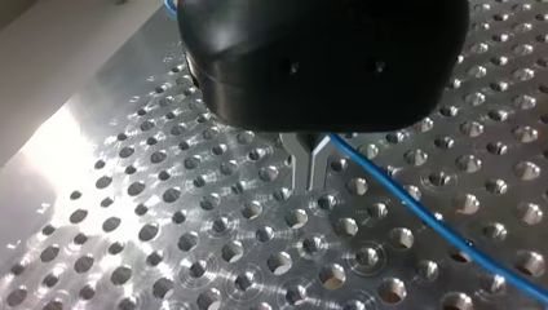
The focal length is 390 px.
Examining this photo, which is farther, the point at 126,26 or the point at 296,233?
the point at 126,26

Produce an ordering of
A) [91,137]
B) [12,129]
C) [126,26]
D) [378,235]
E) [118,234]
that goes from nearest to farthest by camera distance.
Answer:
[378,235]
[118,234]
[91,137]
[12,129]
[126,26]

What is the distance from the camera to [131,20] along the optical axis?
1.026 feet

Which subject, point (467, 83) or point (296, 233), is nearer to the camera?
point (296, 233)

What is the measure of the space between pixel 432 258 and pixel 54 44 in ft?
1.048

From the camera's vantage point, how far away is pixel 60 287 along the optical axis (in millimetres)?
159

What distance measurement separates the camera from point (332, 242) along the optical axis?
0.486ft

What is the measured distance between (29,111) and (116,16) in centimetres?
11.8

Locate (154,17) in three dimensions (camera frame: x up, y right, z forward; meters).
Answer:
(0.116, -0.096, 0.305)

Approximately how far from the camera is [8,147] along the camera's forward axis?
0.760 ft

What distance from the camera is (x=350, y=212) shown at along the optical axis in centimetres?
15.5

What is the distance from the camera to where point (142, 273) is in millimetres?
156

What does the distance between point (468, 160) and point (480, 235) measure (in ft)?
0.115

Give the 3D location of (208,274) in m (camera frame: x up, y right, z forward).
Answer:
(-0.041, -0.027, 0.150)

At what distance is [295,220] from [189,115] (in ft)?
0.310

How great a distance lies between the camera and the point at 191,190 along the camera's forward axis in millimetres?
180

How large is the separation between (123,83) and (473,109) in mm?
203

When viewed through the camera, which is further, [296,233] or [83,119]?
[83,119]

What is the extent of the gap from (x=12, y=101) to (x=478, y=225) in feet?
0.950

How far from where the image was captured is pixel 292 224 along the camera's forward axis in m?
0.157

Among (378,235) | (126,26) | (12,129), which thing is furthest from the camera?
(126,26)

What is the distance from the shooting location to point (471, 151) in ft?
0.532

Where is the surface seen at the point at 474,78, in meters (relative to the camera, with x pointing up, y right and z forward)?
(0.043, 0.095, 0.190)
